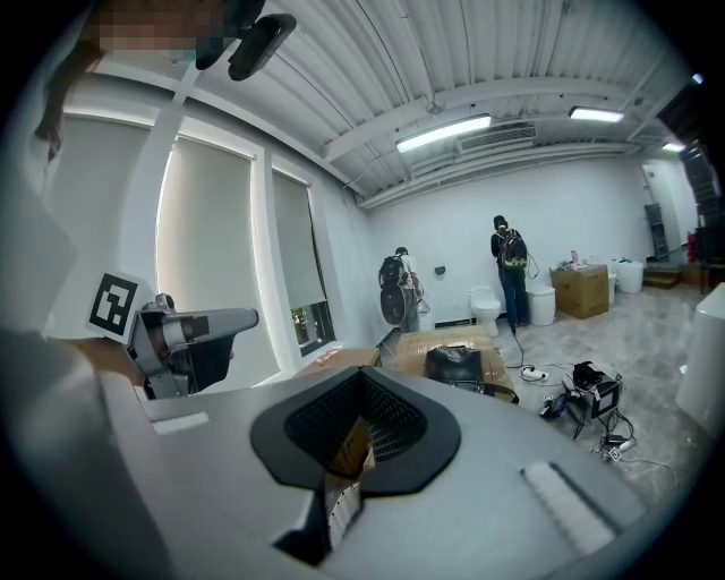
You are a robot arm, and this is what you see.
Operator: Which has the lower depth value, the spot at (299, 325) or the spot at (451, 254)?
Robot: The spot at (299, 325)
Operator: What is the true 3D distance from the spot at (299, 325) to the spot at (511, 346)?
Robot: Approximately 2.44 metres
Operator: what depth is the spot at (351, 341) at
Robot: Approximately 1.97 metres
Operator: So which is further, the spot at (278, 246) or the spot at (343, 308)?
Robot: The spot at (343, 308)
